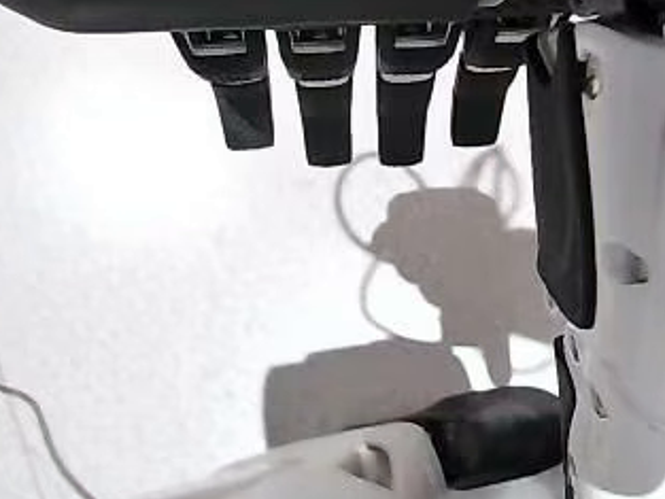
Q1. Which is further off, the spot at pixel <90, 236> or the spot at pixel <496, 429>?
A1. spot at pixel <90, 236>

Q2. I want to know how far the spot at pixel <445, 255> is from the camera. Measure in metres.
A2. 0.528

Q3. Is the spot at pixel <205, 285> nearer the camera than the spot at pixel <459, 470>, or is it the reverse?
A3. spot at pixel <459, 470>

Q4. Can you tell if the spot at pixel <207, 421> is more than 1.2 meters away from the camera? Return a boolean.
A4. false

